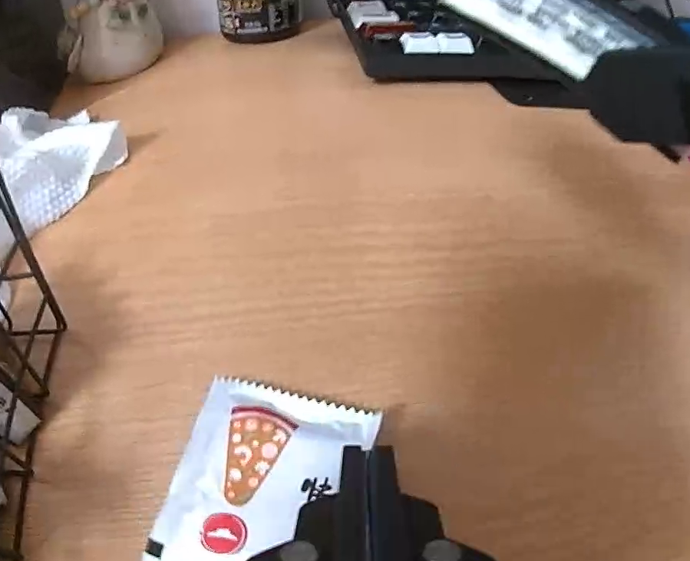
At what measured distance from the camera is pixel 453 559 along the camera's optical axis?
0.226ft

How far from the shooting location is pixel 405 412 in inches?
5.52

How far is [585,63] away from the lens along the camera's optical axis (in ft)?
0.25

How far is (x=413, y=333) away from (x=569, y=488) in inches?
2.89

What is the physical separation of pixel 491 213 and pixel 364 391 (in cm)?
10.2

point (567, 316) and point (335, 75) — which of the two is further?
point (335, 75)

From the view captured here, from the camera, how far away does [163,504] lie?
4.69 inches

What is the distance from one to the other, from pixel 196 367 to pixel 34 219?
128 millimetres

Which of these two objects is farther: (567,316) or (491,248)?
(491,248)

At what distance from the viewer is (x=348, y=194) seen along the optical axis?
0.675 feet

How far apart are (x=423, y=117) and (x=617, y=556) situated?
0.753 ft

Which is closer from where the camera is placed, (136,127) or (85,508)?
(85,508)

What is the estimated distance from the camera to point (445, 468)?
0.420 ft

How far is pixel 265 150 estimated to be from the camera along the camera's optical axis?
230 mm

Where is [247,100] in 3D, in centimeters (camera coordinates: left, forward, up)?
(5.8, 26.4, 10.9)

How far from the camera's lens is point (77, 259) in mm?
184

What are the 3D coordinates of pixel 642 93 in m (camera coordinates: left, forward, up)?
(-0.054, 0.069, 0.036)

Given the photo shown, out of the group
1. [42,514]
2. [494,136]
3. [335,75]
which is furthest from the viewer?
[335,75]

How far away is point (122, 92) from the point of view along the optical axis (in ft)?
0.94

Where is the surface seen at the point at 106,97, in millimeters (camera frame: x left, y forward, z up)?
(167, 285, 133)

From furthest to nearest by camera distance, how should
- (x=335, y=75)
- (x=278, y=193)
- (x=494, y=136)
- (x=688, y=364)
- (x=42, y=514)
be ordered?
(x=335, y=75) > (x=494, y=136) > (x=278, y=193) > (x=688, y=364) > (x=42, y=514)

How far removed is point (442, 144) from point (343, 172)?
0.06 meters

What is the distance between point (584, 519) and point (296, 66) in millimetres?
301
